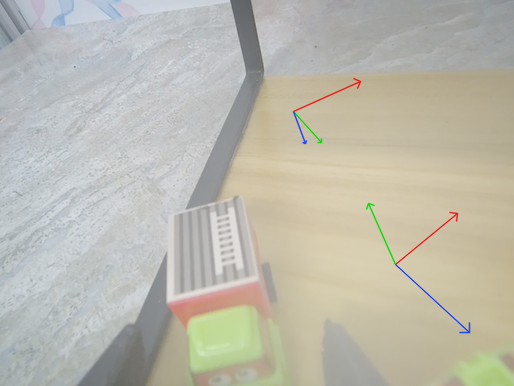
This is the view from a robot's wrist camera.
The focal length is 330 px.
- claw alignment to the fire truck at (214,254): left by 3 mm / up by 31 mm
